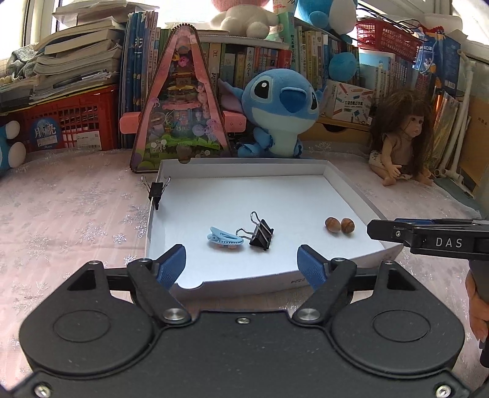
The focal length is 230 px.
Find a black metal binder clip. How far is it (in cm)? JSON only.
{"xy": [260, 238], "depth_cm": 25.0}
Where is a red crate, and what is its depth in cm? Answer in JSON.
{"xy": [53, 125], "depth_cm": 35.5}
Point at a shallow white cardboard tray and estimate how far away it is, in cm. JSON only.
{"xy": [294, 194], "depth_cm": 35.7}
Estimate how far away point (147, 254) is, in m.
0.187
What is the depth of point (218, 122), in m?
0.357
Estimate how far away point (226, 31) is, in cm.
39.4
